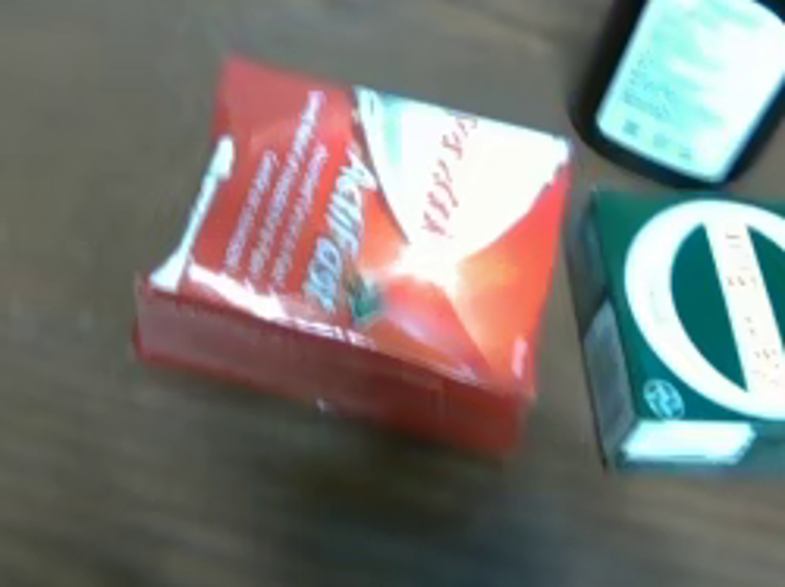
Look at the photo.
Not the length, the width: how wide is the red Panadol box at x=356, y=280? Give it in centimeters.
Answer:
7.7
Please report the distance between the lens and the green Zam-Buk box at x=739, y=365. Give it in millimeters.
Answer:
220
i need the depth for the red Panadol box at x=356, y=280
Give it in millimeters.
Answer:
212
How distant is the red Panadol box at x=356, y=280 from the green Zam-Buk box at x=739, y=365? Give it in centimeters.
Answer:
8.5
